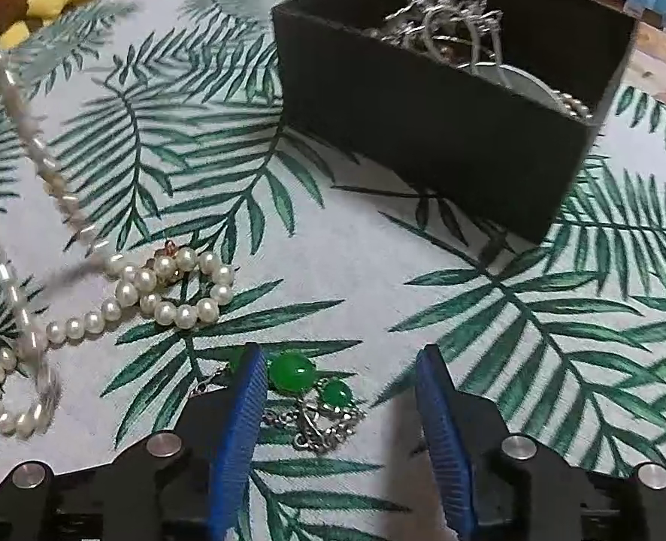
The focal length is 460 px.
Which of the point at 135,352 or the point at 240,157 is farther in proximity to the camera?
the point at 240,157

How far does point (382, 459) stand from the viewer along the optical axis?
12.0 cm

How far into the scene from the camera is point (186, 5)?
305mm

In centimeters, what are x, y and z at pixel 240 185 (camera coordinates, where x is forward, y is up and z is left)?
(18.2, 3.4, 3.7)

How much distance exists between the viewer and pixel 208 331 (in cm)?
14.4

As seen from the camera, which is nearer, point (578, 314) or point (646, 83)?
point (578, 314)

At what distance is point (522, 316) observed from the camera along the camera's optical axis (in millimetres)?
143

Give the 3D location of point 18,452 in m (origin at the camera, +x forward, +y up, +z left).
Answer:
(0.117, -0.061, 0.103)

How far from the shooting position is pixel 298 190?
0.180 meters

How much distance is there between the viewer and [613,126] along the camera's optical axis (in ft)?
0.666

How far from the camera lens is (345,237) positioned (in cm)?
16.5

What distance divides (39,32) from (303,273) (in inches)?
14.15

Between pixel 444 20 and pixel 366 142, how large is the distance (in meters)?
0.063

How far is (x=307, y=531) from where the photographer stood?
0.108 m

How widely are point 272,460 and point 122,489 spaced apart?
6.1 centimetres

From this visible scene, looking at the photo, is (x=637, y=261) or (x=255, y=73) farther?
(x=255, y=73)

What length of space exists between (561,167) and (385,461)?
3.98 inches
